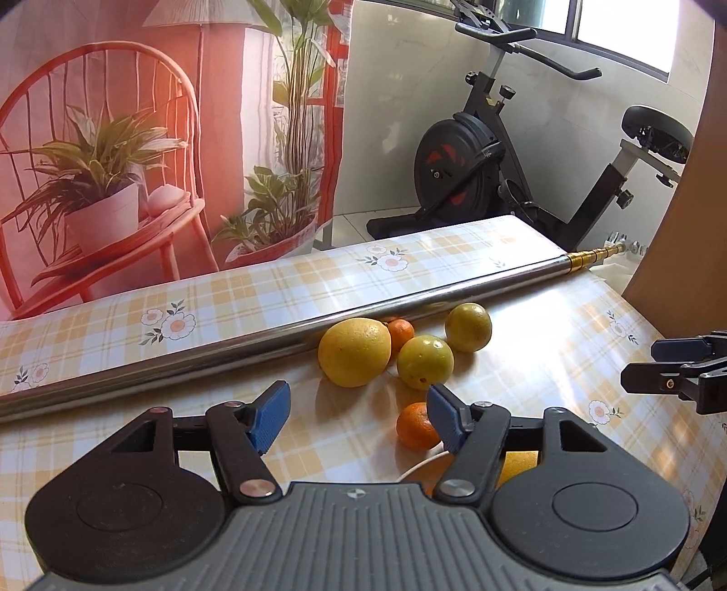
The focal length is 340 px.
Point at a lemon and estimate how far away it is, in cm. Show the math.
Position in the image: (354, 349)
Opposite edges: (318, 352), (390, 352)
Span in pixels = 390 - 318 = 72 px
True span ~ 5.7 cm
Depth = focal length * true span / span in pixels = 340 * 5.7 / 72 = 26.9 cm
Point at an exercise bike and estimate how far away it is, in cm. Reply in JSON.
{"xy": [468, 171], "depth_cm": 107.3}
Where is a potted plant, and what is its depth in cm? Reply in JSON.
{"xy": [94, 173], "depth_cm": 36.6}
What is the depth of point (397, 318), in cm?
32.5
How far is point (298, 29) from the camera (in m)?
0.556
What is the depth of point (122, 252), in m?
0.474
